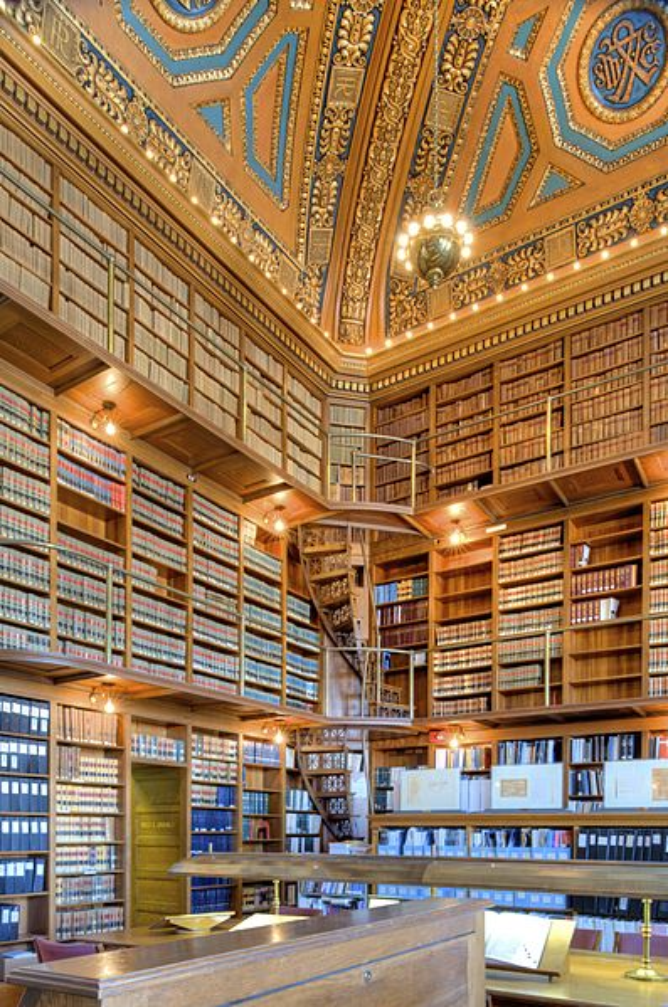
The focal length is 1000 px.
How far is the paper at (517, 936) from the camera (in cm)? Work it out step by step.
Edge pixels: (484, 939), (547, 939)
Actual size ~ 20.9 cm
Size in the image = 547 - 484 = 63 px
Distance = focal length * actual size / size in the image = 1000 * 20.9 / 63 = 331.7 cm
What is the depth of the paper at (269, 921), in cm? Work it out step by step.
Edge pixels: (230, 928), (309, 918)
Actual size ~ 31.5 cm
Size in the image = sqrt((309 - 230)**2 + (928 - 918)**2) = 80 px
Distance = focal length * actual size / size in the image = 1000 * 31.5 / 80 = 393.8 cm
